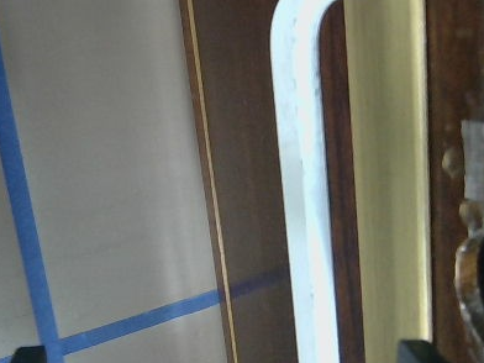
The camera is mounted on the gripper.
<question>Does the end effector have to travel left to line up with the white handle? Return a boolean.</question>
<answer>false</answer>
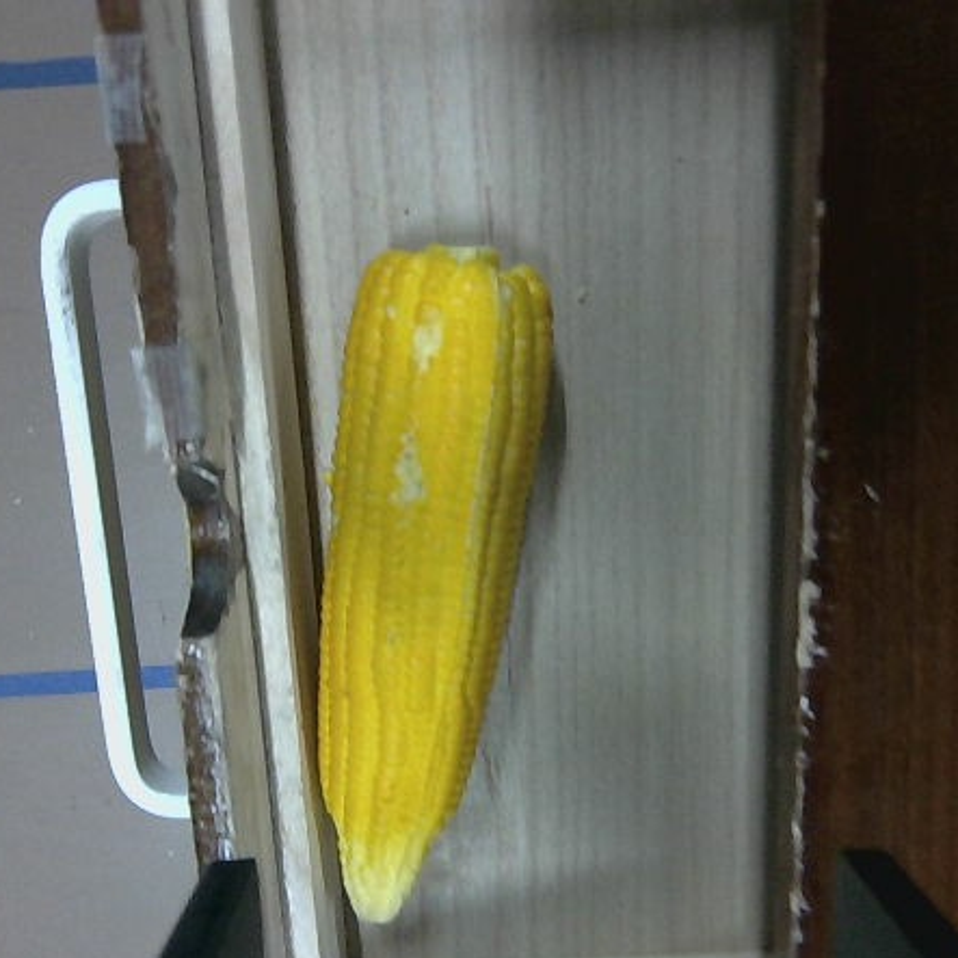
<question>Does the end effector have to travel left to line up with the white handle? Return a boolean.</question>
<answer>true</answer>
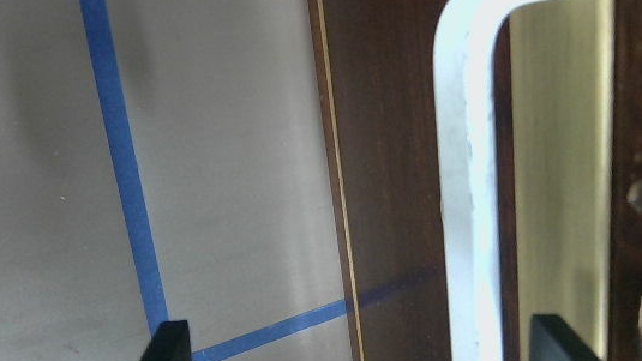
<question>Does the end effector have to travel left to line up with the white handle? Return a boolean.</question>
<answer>false</answer>
